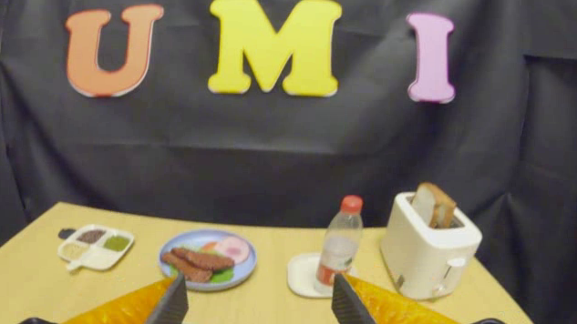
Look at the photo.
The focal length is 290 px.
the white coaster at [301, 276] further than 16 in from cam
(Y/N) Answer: Y.
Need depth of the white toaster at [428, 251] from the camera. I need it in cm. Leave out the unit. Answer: 43
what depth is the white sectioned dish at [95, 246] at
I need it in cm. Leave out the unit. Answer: 55
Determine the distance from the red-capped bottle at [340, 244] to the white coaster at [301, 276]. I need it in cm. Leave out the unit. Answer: 17
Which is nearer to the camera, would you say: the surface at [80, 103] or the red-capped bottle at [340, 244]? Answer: red-capped bottle at [340, 244]
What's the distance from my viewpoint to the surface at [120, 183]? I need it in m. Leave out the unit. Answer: 0.81
